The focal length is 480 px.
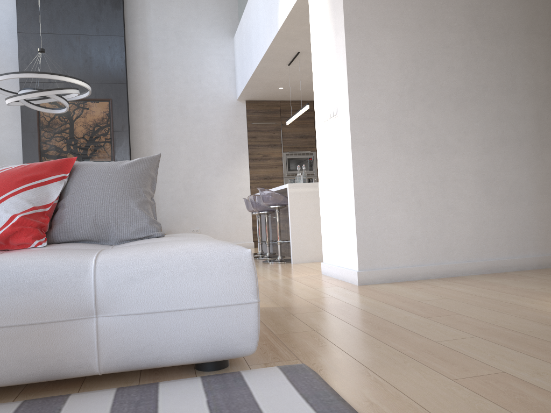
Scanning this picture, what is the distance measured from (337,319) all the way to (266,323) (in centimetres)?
34

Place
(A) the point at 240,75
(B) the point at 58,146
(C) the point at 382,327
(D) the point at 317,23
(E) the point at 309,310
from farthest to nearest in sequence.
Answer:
(A) the point at 240,75 → (B) the point at 58,146 → (D) the point at 317,23 → (E) the point at 309,310 → (C) the point at 382,327

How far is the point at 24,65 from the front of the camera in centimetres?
700

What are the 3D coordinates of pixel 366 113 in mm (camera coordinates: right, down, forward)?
(640, -655, 3366)

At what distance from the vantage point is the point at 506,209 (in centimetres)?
360

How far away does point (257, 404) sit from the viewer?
4.14ft

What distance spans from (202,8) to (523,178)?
6.14 meters

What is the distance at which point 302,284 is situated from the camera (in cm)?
348

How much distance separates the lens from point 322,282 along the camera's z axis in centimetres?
356

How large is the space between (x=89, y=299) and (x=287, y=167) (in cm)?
688

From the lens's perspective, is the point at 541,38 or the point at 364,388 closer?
the point at 364,388

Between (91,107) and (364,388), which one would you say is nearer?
(364,388)

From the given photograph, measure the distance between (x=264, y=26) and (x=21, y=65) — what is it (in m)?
3.79

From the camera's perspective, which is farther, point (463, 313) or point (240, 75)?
point (240, 75)

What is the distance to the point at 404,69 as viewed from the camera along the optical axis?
11.3ft

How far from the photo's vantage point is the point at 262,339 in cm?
198

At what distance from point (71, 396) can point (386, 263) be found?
2403 millimetres

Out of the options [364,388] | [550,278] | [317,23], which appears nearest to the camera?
[364,388]

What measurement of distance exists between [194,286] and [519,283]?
237 cm

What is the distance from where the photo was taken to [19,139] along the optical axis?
7.25 metres

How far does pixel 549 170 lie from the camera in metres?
3.70

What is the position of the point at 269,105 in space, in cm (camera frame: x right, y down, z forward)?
(-10, -173, 816)

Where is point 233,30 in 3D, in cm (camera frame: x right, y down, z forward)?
(-71, -297, 806)
